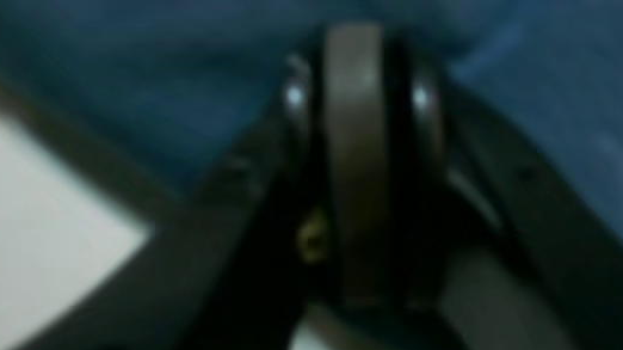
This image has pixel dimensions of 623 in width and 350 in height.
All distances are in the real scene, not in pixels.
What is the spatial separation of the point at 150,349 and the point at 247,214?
0.89 inches

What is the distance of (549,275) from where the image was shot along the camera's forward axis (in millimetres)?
65

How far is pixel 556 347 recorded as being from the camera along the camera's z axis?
2.43 inches

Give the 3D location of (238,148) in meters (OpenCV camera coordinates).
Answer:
(-0.010, -0.004, 0.093)

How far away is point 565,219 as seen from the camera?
73 mm

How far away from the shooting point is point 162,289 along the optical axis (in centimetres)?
6.8

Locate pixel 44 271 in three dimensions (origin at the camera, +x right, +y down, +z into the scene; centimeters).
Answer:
(-5.2, 1.9, 13.9)

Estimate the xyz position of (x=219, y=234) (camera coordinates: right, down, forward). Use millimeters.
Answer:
(-10, 6, 76)

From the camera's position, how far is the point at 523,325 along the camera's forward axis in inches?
2.77

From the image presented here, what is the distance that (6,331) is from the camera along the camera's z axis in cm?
14.0

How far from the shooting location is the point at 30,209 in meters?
0.141

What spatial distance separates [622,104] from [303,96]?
0.210ft

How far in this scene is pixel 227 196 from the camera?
0.083 meters

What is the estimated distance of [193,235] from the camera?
7.6 cm

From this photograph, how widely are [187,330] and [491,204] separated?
0.038 meters
